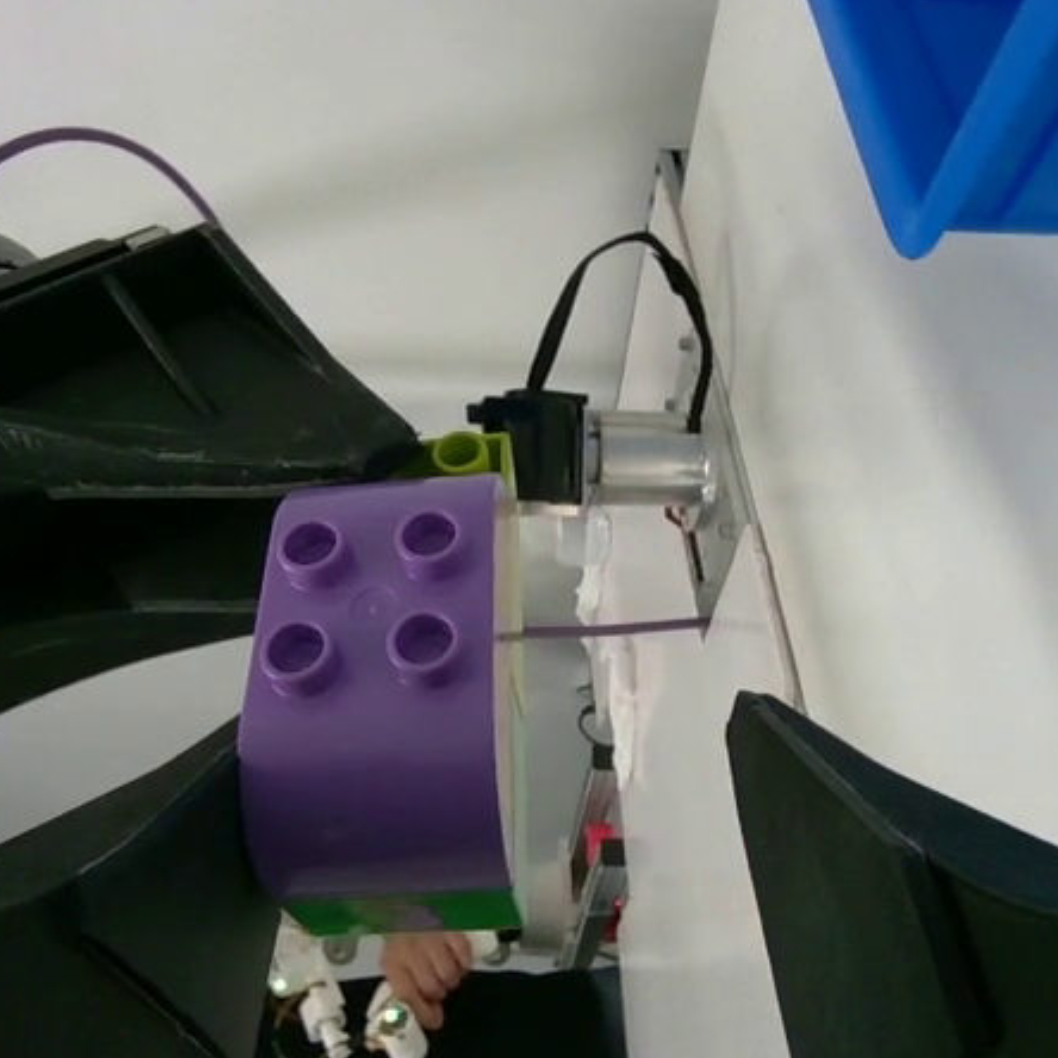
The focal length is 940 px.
<question>In camera terms, the target is the blue tray seen at (1009, 110): what left/right, up/down and forward/back move should the purple brick seen at (368, 739) make to get there?</question>
<answer>right by 100 millimetres, up by 98 millimetres and forward by 44 millimetres</answer>
<question>Does the purple brick seen at (368, 739) measure wider than 68 millimetres? (yes/no)</question>
<answer>no</answer>
